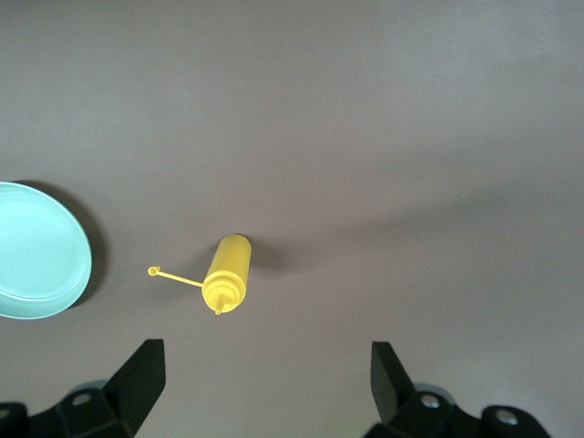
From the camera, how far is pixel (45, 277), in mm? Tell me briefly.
The depth of pixel (45, 277) is 506 millimetres.

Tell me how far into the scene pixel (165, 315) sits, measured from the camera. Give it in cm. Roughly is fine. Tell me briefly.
From the lens, pixel (165, 315) is about 54 centimetres away.

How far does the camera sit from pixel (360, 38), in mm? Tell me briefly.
Relative to the camera, pixel (360, 38) sits at a depth of 451 millimetres.

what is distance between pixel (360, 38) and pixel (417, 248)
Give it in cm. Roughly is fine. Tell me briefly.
The distance separating pixel (360, 38) and pixel (417, 248) is roughly 30 centimetres.

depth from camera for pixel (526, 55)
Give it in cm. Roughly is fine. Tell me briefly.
From where the picture was taken, pixel (526, 55) is about 47 centimetres away.

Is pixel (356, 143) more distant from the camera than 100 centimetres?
no

